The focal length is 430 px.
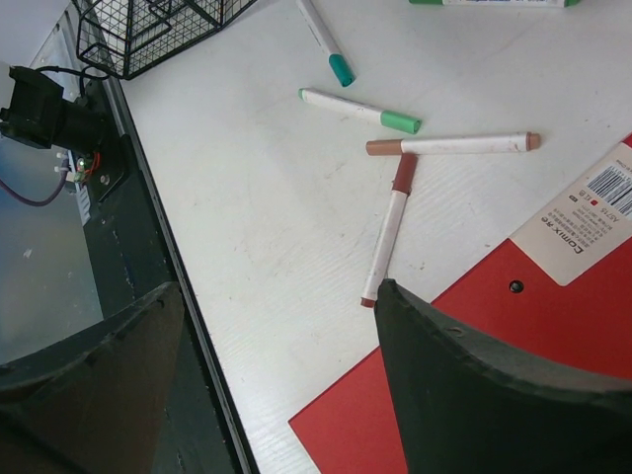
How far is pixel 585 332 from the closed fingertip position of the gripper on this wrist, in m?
0.20

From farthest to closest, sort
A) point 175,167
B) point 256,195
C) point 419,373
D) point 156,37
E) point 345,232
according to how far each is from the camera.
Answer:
point 156,37
point 175,167
point 256,195
point 345,232
point 419,373

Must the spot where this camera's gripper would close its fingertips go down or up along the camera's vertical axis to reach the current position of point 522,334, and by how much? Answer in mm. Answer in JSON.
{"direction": "down", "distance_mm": 40}

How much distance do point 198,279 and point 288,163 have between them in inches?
6.07

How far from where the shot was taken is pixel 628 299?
244mm

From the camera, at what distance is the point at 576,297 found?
0.26 metres

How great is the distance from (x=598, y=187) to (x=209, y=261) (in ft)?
1.08

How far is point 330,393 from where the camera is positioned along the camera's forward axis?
1.058 feet

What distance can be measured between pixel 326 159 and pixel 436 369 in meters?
0.30

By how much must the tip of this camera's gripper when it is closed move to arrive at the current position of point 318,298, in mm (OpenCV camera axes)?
(15, 33, 214)

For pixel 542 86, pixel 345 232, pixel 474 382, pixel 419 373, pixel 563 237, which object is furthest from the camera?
pixel 345 232

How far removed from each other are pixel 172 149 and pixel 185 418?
0.980ft

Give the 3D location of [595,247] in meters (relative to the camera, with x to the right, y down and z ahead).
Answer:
(0.159, 0.006, 0.255)

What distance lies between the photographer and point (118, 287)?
503 mm

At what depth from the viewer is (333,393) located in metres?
0.32

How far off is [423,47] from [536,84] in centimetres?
9.4

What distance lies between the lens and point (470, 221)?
31.1 cm

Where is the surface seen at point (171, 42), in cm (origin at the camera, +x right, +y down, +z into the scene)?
(-18.2, -24.3, 52.0)

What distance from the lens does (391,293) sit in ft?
0.43

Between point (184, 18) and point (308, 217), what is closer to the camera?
point (308, 217)

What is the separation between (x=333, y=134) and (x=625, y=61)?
0.20 m

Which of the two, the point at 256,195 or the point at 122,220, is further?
the point at 122,220

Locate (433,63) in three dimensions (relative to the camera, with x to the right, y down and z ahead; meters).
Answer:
(0.091, -0.137, 0.344)

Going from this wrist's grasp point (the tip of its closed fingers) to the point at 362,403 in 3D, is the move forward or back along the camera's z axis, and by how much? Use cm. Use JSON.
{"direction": "forward", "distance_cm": 16.1}

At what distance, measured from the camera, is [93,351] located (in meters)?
0.08

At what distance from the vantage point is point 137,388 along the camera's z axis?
3.90 inches

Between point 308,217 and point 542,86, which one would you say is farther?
point 308,217
